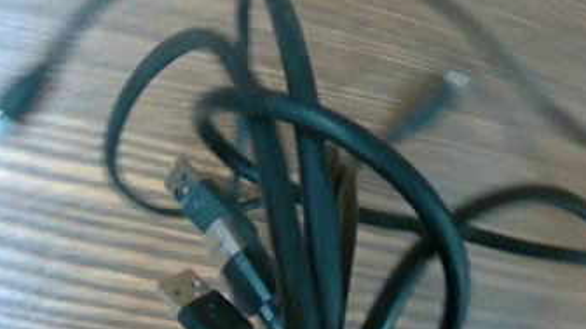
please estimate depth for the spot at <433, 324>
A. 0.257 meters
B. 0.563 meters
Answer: A.
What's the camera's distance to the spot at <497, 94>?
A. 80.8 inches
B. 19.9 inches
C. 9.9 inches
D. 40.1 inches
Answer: C.
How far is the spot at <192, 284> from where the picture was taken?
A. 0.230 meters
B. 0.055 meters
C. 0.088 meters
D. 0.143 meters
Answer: A.
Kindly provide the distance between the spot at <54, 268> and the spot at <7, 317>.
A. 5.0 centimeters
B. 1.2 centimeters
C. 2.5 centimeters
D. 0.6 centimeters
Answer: C.
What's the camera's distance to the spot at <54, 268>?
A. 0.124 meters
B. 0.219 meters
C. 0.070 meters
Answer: B.
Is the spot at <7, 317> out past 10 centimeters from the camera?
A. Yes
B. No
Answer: A.
